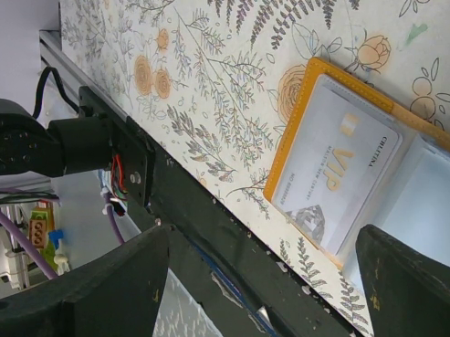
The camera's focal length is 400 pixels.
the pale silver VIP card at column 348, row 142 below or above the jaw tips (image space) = above
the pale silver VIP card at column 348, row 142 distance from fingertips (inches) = 3.3
